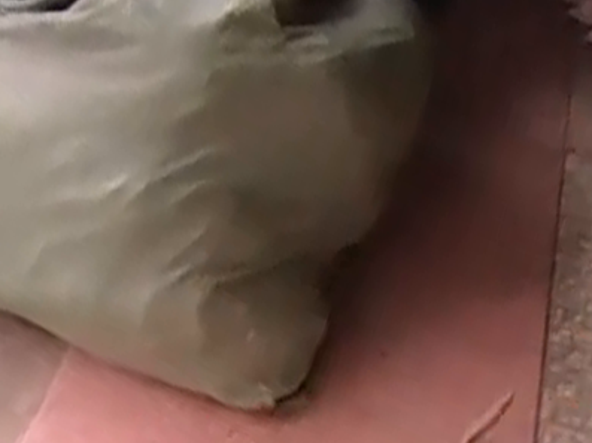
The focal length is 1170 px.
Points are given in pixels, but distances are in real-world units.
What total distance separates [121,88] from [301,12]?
0.20 m

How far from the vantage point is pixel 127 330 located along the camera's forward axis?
1135mm

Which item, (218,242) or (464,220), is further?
(464,220)

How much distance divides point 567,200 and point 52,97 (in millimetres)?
668

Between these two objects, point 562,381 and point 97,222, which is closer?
point 97,222

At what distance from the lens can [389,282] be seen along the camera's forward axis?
133.0 cm

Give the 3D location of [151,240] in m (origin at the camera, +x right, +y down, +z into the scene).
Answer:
(-0.137, 0.019, 1.129)

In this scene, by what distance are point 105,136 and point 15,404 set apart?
1.083 ft

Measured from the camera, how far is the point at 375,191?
1.27 metres

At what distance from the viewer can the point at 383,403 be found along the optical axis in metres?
1.34

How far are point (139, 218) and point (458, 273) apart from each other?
40.5cm

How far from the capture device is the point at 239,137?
1.20 meters

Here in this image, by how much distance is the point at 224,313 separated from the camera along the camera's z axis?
112.1 centimetres

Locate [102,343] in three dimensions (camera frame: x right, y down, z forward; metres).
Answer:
(-0.192, 0.122, 1.178)

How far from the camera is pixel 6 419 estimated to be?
4.138ft

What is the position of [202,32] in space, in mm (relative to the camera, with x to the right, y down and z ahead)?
(-88, -179, 1118)

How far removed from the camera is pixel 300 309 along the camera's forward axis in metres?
1.28

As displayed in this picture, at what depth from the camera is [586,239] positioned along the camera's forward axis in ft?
4.58

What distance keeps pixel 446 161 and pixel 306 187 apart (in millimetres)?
188

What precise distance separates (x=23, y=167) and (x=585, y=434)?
0.62m
